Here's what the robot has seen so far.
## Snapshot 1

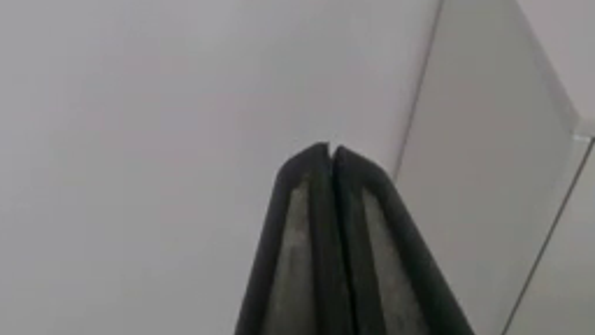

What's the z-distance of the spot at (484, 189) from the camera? Approximately 17.2 inches
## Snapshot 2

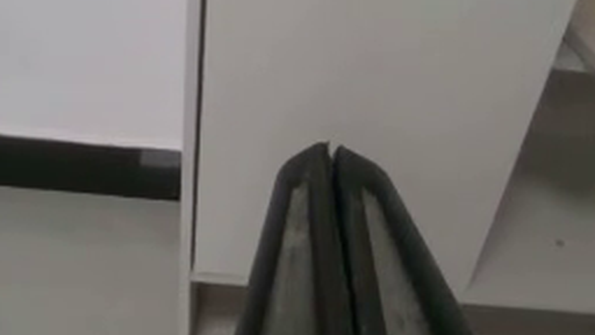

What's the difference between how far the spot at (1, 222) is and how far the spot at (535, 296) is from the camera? Approximately 6.2 inches
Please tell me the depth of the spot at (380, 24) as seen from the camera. Approximately 19.2 inches
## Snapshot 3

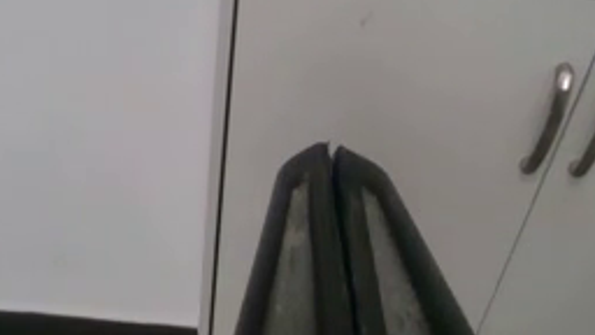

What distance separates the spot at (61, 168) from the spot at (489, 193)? Approximately 20.4 inches
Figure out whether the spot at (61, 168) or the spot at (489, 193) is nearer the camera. The spot at (489, 193)
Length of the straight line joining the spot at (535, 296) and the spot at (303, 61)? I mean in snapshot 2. Approximately 12.8 inches
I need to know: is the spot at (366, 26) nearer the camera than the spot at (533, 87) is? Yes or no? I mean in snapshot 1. No
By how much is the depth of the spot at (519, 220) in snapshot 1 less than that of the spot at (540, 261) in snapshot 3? 9.2 inches
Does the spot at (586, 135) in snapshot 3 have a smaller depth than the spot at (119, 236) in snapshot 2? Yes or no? Yes
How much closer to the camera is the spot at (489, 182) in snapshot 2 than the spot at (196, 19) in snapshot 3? 7.5 inches
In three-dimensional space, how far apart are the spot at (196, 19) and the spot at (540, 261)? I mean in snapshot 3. Approximately 15.7 inches
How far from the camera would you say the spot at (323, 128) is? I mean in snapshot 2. Approximately 21.0 inches
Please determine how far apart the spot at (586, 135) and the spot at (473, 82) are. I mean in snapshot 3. Approximately 3.8 inches
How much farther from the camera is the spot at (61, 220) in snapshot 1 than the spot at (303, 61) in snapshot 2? 8.2 inches
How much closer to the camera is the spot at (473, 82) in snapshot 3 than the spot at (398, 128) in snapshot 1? 5.9 inches
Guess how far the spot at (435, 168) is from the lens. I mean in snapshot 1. Approximately 21.4 inches
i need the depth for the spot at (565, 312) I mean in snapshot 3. Approximately 25.6 inches
